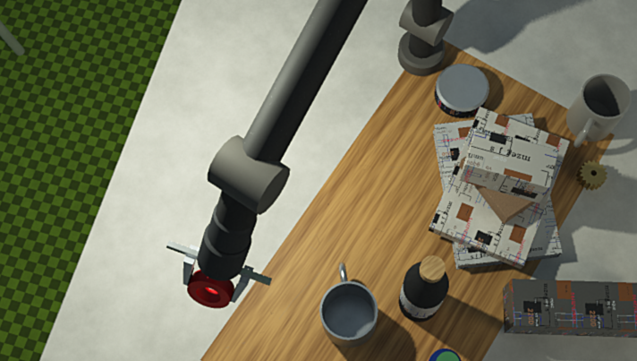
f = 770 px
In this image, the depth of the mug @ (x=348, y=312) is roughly 44.7 inches.
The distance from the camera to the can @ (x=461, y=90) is 47.7 inches.
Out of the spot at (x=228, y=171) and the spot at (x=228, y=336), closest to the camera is the spot at (x=228, y=171).
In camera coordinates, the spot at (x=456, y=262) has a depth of 45.4 inches.
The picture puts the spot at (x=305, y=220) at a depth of 46.9 inches.
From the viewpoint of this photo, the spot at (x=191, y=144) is 48.9 inches away.
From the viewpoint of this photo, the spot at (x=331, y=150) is 48.3 inches away.
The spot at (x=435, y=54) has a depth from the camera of 48.7 inches.
